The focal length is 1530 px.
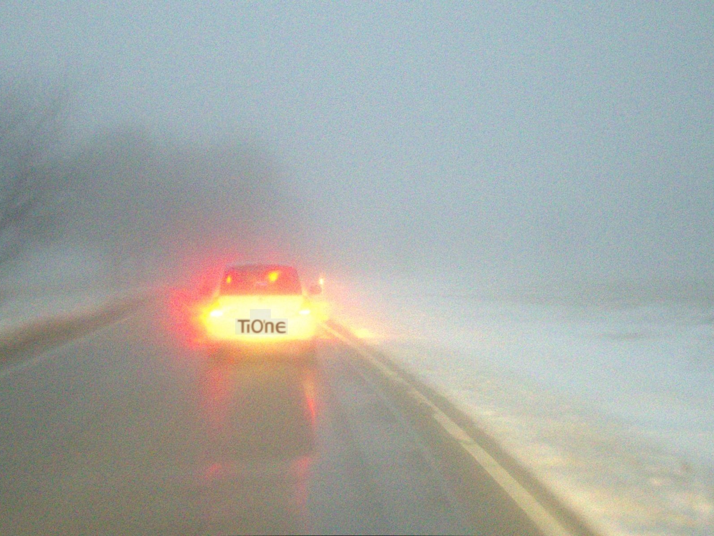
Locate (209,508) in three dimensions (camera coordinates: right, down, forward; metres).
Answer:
(-0.87, 1.40, 8.98)

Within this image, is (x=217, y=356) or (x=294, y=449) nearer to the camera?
(x=294, y=449)

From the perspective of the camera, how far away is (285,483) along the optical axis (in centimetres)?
1002

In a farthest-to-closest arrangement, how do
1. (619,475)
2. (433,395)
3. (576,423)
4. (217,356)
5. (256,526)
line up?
(217,356) → (433,395) → (576,423) → (619,475) → (256,526)

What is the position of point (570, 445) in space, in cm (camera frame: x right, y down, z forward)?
(166, 137, 1190)

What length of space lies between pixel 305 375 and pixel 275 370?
41cm

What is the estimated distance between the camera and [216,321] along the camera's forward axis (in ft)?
68.7

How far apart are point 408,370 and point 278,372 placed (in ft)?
6.87

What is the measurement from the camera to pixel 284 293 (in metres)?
20.9

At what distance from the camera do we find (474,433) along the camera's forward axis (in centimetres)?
1278

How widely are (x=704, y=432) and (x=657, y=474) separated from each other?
3404mm

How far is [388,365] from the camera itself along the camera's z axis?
21.2 meters

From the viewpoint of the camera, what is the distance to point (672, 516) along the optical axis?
879cm

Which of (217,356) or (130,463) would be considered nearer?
(130,463)

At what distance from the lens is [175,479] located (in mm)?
10147

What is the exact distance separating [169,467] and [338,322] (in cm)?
1038

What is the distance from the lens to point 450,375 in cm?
1904

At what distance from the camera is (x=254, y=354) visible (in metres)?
20.8

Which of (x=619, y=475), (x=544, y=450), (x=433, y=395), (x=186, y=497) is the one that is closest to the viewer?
(x=186, y=497)

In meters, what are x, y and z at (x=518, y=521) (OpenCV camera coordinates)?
(0.90, 1.40, 8.50)

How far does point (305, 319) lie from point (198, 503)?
38.7ft

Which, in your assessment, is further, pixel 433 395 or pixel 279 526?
pixel 433 395

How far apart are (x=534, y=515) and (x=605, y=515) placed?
1.45 feet
